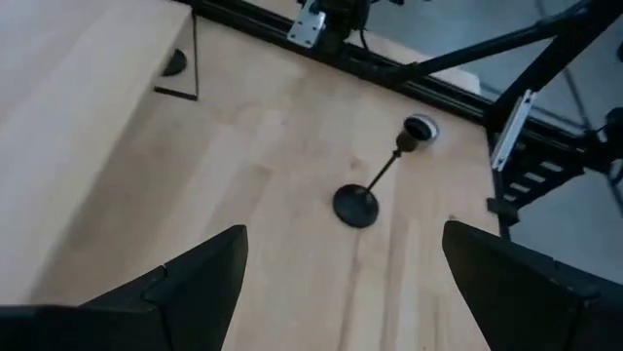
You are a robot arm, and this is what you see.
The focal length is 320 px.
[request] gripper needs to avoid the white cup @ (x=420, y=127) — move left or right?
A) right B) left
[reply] B)
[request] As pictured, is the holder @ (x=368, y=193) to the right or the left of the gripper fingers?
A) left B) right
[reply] B)
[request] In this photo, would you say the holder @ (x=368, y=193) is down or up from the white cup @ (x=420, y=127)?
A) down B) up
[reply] A)
